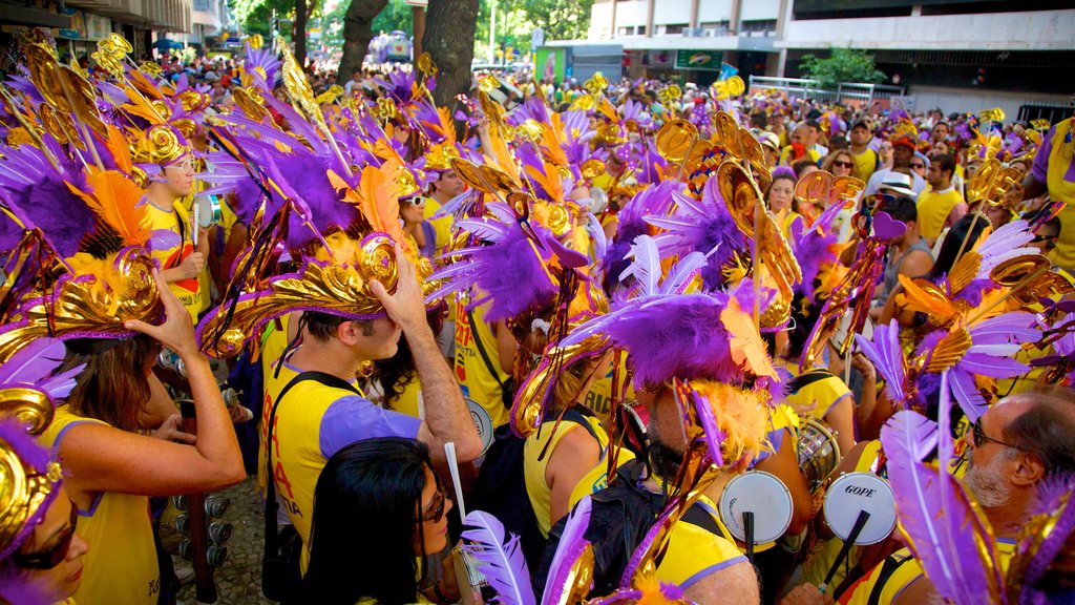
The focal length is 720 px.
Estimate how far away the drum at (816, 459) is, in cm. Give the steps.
Edge pixels: (807, 416), (823, 485)
Real size ≈ 25.6 cm
Size in pixels = √((823 - 807)² + (485 - 416)²) = 71 px
Distance from the camera = focal length · real size / size in pixels = 720 · 25.6 / 71 = 259.6 cm
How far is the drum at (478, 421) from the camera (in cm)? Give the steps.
Edge pixels: (467, 397), (486, 450)
Real size ≈ 21.7 cm
Size in pixels = √((486 - 467)² + (450 - 397)²) = 56 px
Distance from the camera = focal length · real size / size in pixels = 720 · 21.7 / 56 = 279.0 cm
